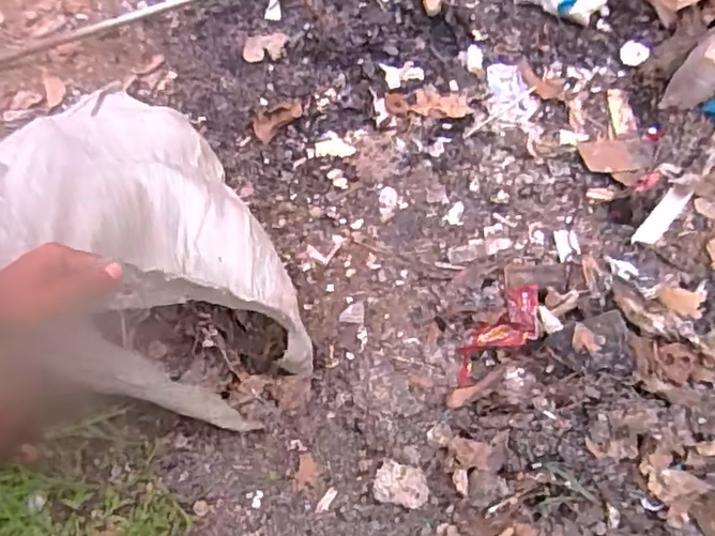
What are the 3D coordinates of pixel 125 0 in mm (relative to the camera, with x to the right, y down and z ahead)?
(-548, -632, 1584)

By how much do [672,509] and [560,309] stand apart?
1.071ft

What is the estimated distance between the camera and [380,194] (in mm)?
1172

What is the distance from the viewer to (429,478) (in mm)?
895

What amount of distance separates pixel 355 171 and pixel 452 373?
0.425 meters

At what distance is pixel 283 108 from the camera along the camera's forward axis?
1272mm

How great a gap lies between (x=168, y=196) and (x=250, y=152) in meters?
0.303

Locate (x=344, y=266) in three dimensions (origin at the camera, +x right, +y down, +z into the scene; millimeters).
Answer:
(-22, -1, 1104)

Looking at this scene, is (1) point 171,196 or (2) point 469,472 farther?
(1) point 171,196

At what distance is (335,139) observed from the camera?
1.239 m

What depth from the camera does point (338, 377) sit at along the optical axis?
3.239 feet

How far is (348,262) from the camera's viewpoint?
1.106 metres

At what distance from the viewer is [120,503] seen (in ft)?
2.980

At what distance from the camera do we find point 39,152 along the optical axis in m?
1.035

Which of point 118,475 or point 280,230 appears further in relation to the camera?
point 280,230

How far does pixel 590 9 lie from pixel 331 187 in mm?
649

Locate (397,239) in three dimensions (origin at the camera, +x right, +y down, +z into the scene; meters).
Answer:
(0.069, -0.049, 1.120)

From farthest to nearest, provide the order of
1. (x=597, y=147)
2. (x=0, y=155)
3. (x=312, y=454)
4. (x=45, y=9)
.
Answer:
(x=45, y=9)
(x=597, y=147)
(x=0, y=155)
(x=312, y=454)

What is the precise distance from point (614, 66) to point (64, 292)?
1.085 metres

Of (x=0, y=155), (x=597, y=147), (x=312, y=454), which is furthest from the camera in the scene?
(x=597, y=147)

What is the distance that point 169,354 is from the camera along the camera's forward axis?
963 mm

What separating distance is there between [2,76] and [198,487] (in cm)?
103.9
